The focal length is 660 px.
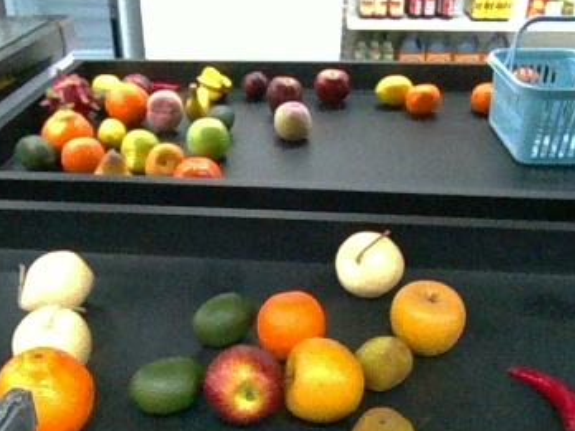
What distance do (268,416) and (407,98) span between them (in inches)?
42.34

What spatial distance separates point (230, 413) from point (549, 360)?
0.385 metres

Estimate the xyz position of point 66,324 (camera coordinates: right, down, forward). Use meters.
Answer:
(-0.248, 0.122, 0.720)

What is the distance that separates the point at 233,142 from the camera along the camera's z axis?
1.425m

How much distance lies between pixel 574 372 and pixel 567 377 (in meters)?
0.013

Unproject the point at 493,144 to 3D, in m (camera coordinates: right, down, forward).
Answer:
(0.429, -0.146, 1.412)

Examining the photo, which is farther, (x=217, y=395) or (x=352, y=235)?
(x=352, y=235)

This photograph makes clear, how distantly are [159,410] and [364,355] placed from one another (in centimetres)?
22.9

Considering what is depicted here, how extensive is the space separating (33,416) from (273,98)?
152.1 centimetres

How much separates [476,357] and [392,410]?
174 millimetres

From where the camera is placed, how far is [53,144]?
131.2cm

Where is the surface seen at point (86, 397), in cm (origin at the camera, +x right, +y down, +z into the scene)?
(-20.1, 18.2, 63.8)

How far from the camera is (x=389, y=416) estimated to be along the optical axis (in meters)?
0.632

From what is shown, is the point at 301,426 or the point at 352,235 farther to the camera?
the point at 352,235

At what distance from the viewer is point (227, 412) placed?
0.647 meters

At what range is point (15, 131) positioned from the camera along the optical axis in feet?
4.539

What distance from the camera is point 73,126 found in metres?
1.326

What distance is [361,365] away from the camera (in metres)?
0.714

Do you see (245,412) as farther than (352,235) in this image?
No

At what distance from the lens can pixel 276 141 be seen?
143.1 cm

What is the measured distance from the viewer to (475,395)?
714 millimetres
